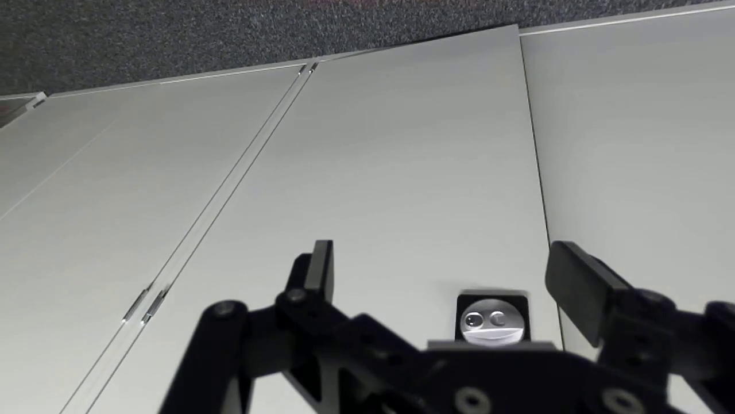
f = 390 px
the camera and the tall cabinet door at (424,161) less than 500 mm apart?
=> no
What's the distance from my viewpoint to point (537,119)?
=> 850 mm
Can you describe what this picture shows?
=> A black gripper's two fingers are in front of pale grey cabinet doors, one with a round silver latch in a black square, with a dark speckled surface along the top.
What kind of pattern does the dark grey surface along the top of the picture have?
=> Fine speckles
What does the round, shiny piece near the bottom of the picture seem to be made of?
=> It seems to be made of silvery metal.
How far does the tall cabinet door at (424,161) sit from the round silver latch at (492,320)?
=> 373 mm
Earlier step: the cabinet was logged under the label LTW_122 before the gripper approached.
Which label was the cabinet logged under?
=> LTW_122
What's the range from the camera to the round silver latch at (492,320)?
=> 478 mm
